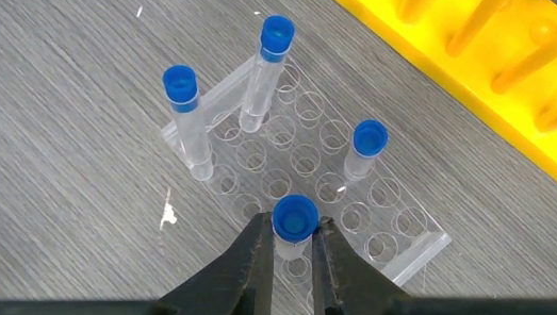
[request] Could you tell me how far apart point <371, 213> and point <254, 130> really are? Report lengths in mm.
[reply] 79 mm
[request] Does point <65, 57> lie beyond 100 mm of the camera?
[reply] yes
[request] Guess how far point <254, 130> is from the lens. Report lengths in mm.
[reply] 254 mm
[request] Is the gap between the camera and point <423, 260> smaller than 100 mm?
[reply] no
